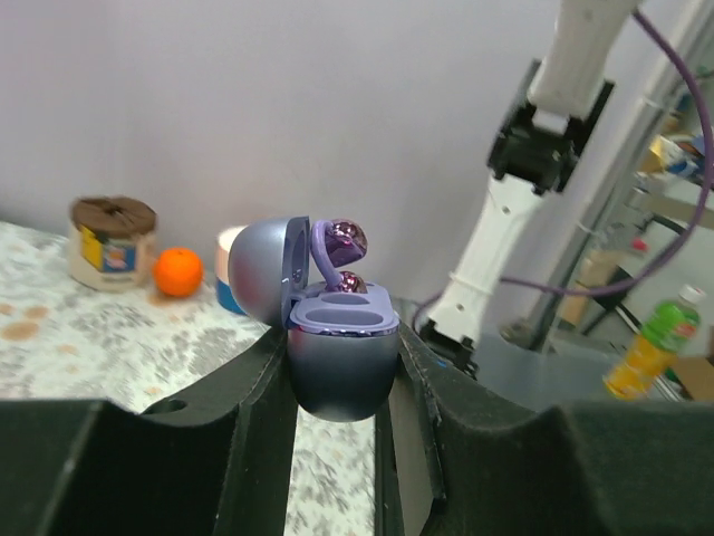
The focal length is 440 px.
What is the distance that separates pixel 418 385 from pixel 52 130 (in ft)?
2.80

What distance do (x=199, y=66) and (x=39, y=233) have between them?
407 millimetres

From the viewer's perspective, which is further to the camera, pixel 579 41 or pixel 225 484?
pixel 579 41

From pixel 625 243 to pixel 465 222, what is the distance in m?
0.52

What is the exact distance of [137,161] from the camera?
742mm

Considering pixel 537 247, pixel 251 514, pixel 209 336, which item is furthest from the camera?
pixel 537 247

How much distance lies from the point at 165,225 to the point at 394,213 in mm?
415

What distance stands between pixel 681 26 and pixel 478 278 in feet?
1.56

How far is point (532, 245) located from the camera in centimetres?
78.0

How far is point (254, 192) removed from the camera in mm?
759

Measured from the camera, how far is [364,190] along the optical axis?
0.75 meters

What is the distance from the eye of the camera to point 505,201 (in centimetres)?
48.1

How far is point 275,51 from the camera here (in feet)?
2.15

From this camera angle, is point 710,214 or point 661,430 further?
point 710,214

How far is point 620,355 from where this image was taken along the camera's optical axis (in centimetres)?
87.6

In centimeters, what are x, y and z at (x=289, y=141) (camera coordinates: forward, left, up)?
(71.6, 9.6, 21.4)

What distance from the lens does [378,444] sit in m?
0.54

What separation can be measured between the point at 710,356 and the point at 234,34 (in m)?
2.30

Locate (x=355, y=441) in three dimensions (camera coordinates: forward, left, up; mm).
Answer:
(534, -9, -207)

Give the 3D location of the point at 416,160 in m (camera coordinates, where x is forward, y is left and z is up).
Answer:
(0.722, -0.113, 0.184)

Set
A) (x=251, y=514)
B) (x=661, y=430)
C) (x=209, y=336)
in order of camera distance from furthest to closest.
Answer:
(x=209, y=336) > (x=251, y=514) > (x=661, y=430)

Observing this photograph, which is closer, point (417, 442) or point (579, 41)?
point (417, 442)

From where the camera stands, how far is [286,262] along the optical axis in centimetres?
11.9
